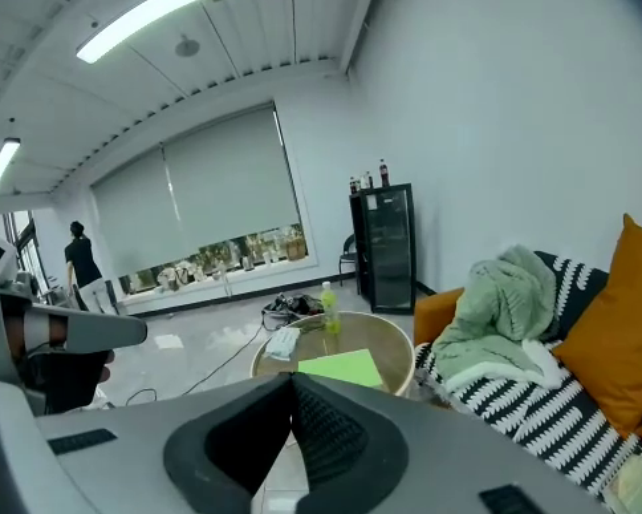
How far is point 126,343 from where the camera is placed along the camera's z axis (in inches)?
4.21

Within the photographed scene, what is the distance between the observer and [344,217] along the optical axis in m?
2.549

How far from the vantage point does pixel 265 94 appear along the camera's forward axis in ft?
7.311

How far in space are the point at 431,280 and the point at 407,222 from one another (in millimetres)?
676

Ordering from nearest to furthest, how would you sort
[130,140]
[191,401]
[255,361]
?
[191,401]
[255,361]
[130,140]

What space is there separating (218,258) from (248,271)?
1.769 feet

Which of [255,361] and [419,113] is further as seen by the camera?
[419,113]

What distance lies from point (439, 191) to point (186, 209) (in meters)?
3.023

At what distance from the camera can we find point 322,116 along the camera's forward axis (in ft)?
7.611

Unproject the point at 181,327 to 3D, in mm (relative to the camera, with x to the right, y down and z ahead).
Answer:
(-1718, 853, 2001)

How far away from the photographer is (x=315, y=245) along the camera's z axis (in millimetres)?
2597

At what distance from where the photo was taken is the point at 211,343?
1616 mm

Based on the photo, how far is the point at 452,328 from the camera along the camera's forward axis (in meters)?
0.690

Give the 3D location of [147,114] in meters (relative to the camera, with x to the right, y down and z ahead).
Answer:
(-2.303, -2.082, 1.880)

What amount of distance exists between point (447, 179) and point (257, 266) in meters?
2.361

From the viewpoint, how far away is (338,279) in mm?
2680

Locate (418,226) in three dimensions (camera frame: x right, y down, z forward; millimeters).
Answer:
(946, -303, 1881)

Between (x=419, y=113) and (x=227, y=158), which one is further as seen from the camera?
(x=227, y=158)

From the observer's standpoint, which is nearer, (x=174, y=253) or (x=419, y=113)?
(x=419, y=113)

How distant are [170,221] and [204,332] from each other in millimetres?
1818

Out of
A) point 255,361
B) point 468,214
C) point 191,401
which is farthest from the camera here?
point 468,214

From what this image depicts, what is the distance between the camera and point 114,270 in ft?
8.023

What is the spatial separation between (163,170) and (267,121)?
167.5cm
